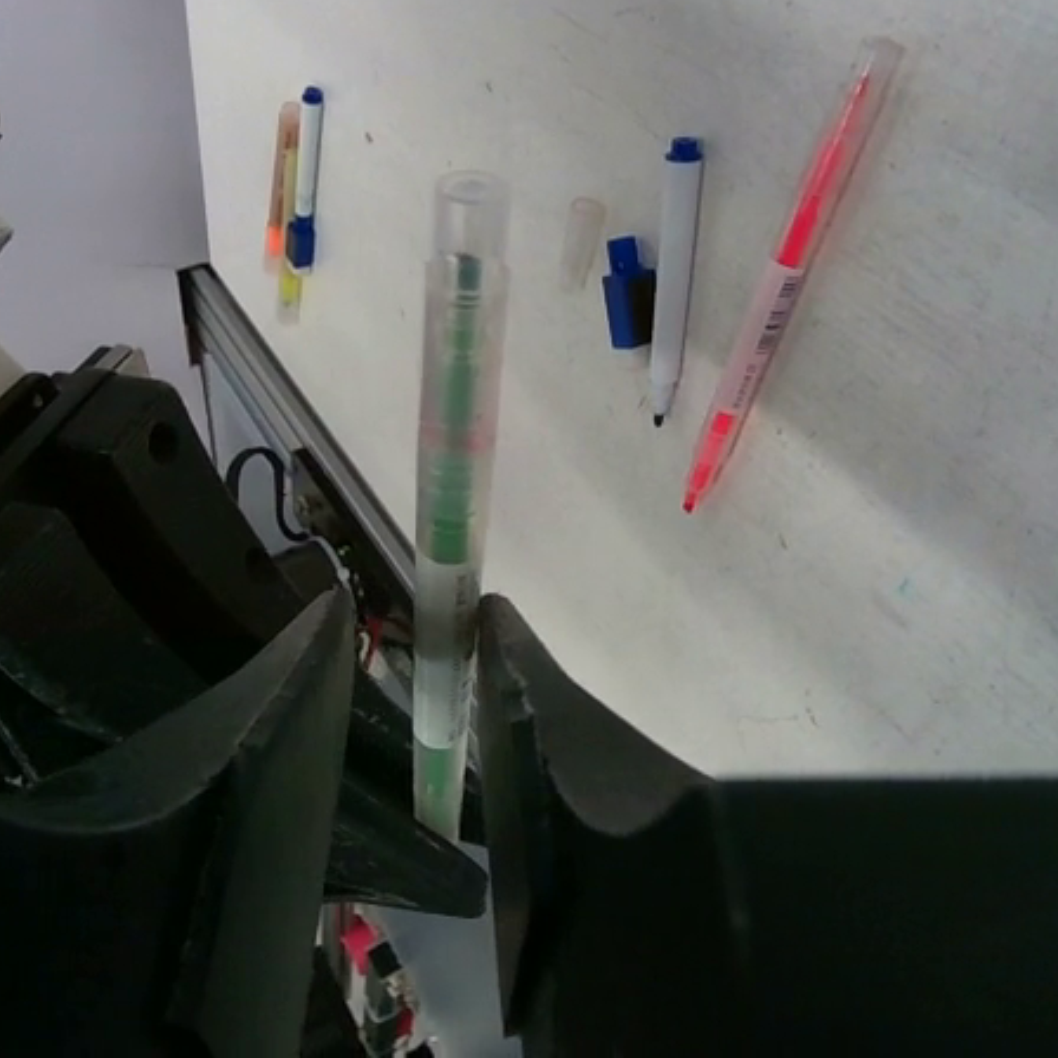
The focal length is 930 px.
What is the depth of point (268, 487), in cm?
73.5
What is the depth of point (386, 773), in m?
0.193
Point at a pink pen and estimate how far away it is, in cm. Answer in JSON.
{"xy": [882, 55], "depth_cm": 19.7}
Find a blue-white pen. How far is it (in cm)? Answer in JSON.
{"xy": [303, 225], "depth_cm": 50.4}
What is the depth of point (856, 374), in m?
0.231
